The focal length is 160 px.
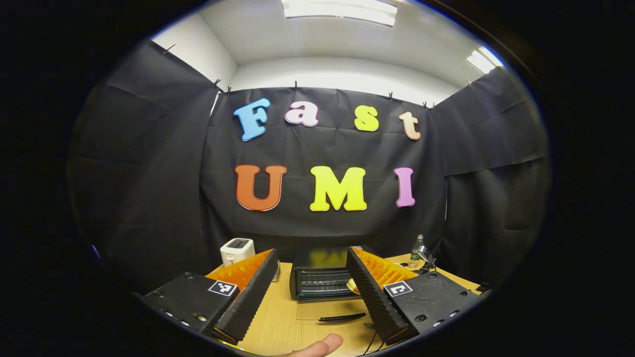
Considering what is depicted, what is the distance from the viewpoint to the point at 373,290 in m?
0.07

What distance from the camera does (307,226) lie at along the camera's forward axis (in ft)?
2.69

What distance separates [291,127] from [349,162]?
0.43 meters

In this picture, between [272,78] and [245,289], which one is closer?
[245,289]

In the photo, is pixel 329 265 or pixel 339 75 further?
pixel 339 75

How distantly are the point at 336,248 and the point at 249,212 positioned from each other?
51.2cm

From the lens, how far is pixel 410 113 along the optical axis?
3.220 feet

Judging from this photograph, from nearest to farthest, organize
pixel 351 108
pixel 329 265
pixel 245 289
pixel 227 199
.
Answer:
pixel 245 289 → pixel 329 265 → pixel 227 199 → pixel 351 108

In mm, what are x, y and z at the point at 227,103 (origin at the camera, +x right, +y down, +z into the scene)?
(-636, -648, 890)

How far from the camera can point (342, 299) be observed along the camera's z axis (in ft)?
1.33

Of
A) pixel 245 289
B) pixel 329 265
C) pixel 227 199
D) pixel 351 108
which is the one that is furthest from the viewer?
pixel 351 108

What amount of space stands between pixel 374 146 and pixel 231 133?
93.1cm

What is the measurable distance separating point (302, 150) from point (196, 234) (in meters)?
0.85

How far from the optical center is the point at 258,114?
2.998 ft

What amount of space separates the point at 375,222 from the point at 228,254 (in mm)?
776

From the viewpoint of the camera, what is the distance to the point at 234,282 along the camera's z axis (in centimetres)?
7.4

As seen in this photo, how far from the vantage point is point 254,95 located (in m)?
0.93

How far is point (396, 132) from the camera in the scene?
0.96 meters

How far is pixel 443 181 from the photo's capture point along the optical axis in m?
0.87

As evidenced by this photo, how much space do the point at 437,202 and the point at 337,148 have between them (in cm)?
82.0

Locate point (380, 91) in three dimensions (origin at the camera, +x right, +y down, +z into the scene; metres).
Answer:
(0.559, -0.874, 1.067)

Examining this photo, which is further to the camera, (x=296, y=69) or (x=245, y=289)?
(x=296, y=69)

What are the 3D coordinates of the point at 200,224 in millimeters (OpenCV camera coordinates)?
(-668, 281, 714)
